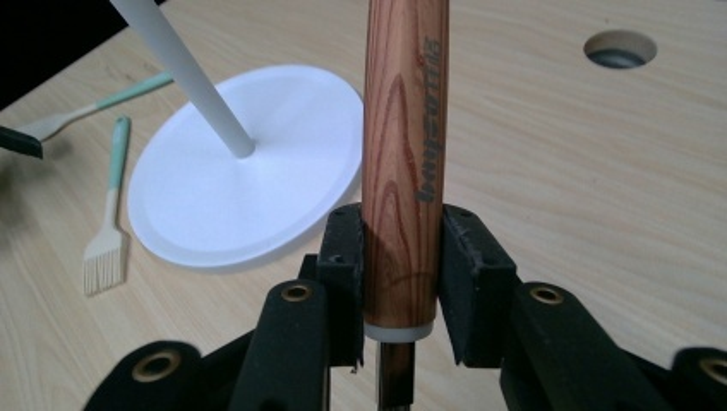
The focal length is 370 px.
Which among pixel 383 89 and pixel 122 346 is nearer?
pixel 383 89

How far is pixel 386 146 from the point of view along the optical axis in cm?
8.9

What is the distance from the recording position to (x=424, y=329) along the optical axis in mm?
92

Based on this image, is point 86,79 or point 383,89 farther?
point 86,79

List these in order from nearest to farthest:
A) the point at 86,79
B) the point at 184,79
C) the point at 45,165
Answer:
the point at 184,79 < the point at 45,165 < the point at 86,79

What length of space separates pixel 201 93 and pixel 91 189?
0.174 meters

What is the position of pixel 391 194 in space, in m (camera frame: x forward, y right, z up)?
(0.089, 0.007, 0.003)

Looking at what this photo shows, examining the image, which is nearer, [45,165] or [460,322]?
[460,322]

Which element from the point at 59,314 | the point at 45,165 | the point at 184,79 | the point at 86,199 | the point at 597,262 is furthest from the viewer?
the point at 45,165

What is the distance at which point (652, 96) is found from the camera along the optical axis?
0.251 m

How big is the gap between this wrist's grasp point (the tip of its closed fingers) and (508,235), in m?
0.139

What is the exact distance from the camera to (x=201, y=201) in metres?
0.281

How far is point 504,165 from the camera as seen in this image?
0.251 metres

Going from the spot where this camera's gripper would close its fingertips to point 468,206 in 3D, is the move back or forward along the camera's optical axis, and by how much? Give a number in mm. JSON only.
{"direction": "forward", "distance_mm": 130}

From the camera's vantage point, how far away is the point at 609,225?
0.214 m

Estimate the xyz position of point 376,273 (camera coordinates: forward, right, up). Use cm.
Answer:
(9.2, 0.4, -1.6)

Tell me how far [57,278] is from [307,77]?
10.14 inches

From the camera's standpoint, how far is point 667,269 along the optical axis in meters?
0.195

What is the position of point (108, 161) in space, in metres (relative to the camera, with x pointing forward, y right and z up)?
(0.348, -0.239, 0.043)

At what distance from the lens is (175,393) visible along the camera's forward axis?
5.1 centimetres

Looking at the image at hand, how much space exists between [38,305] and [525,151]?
372mm

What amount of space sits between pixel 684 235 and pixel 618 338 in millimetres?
71

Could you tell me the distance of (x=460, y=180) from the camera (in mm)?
254

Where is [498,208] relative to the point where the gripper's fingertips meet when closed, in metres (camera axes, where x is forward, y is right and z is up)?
(0.124, 0.078, 0.007)

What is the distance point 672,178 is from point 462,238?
8.29 inches

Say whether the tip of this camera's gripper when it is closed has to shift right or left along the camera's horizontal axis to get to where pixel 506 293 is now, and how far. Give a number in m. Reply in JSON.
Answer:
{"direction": "right", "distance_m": 0.019}

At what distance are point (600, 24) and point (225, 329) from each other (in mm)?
363
